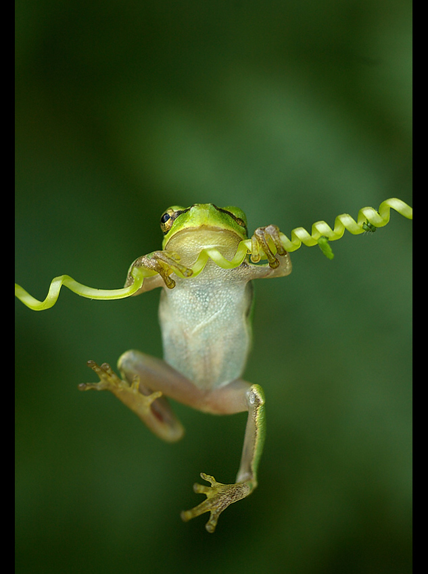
* **length (the green tree frog):** 5.2 cm
